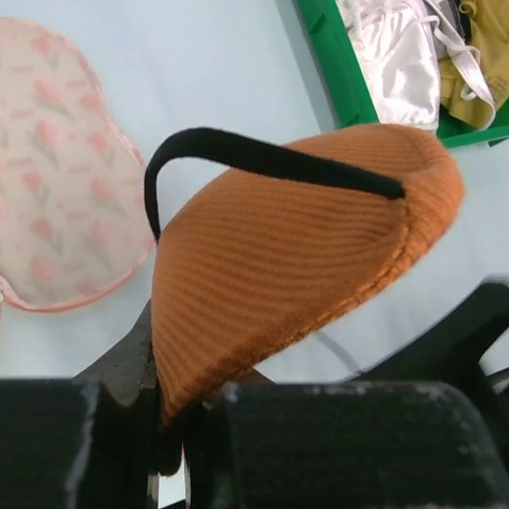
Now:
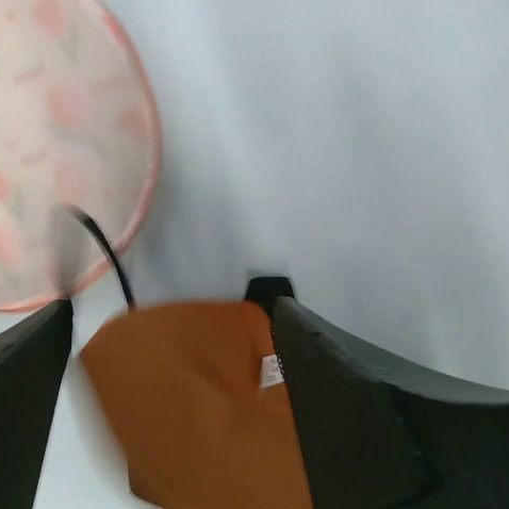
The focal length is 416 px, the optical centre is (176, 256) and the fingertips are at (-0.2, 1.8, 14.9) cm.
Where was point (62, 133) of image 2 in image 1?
[98, 203]
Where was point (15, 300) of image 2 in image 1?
[52, 303]
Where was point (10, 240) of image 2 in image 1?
[49, 265]
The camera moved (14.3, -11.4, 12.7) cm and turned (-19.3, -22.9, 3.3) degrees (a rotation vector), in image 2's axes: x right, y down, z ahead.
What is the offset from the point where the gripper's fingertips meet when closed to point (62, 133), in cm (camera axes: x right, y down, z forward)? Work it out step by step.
Same point in image 1: (98, 203)
Lens distortion: small
With the camera's turn undone = (98, 203) rotated by (19.3, 22.9, -3.3) degrees = (261, 46)
Shift in x = 261 - 62 = 199 px
Pixels from centre = 261 - 176 = 85 px
Depth = (focal length * move right - pixels from centre * move ahead) / shift = (416 * 14.3 - 85 * 12.7) / 199 = (5948.8 - 1079.5) / 199 = 4869.3 / 199 = 24.5 cm
Right of the camera = (x - centre x) * depth / focal length = (62 - 176) * 24.5 / 416 = -6.7 cm
Down from the camera = (y - centre y) * depth / focal length = (133 - 256) * 24.5 / 416 = -7.2 cm
From the fingertips = (right, down, depth) - fingertips = (-6.7, -7.2, 24.5) - (-0.2, 1.8, 14.9) = (-6.5, -9.0, 9.6) cm
Between the fingers? no
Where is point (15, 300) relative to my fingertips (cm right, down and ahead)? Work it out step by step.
Same point in image 1: (52, 303)
Lens distortion: small
With the camera's turn undone = (52, 303) rotated by (19.3, 22.9, -3.3) degrees = (221, 162)
Shift in x = 221 - 15 = 206 px
Pixels from centre = 221 - 176 = 45 px
Depth = (focal length * move right - pixels from centre * move ahead) / shift = (416 * 14.3 - 45 * 12.7) / 206 = (5948.8 - 571.5) / 206 = 5377.3 / 206 = 26.1 cm
Right of the camera = (x - centre x) * depth / focal length = (15 - 176) * 26.1 / 416 = -10.1 cm
Down from the camera = (y - centre y) * depth / focal length = (300 - 256) * 26.1 / 416 = 2.8 cm
From the fingertips = (right, down, depth) - fingertips = (-10.1, 2.8, 26.1) - (-0.2, 1.8, 14.9) = (-9.9, 1.0, 11.2) cm
Between the fingers? no
